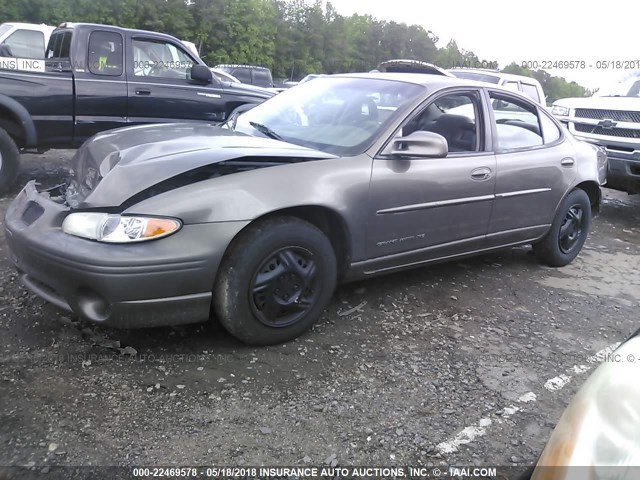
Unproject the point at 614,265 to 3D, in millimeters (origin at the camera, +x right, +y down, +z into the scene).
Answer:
(2825, 245, 5406)

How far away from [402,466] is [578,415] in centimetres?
101

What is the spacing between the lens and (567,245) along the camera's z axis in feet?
16.4

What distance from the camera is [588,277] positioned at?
16.2ft

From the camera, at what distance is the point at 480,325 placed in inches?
146

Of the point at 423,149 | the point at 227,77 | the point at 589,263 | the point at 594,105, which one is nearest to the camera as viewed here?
the point at 423,149

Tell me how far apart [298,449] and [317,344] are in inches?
36.5

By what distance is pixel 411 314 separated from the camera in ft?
12.4

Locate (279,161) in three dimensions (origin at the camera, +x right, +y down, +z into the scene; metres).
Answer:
(-0.22, -0.43, 3.10)

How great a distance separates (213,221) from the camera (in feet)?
9.07

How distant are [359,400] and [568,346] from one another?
161 cm

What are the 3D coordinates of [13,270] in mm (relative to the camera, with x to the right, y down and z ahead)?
(-2091, 208, 3846)

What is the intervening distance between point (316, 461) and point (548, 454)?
1.06 m

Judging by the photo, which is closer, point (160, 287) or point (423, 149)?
point (160, 287)

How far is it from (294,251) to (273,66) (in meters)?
46.4

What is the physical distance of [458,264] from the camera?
4.87 metres

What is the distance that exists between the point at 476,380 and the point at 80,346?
2.12 meters

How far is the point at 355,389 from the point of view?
282 cm

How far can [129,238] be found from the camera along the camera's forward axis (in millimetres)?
2641

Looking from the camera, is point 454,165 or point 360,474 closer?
point 360,474

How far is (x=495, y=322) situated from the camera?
12.4 ft

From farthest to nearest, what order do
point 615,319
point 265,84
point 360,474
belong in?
point 265,84, point 615,319, point 360,474

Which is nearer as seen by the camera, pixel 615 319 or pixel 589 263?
pixel 615 319
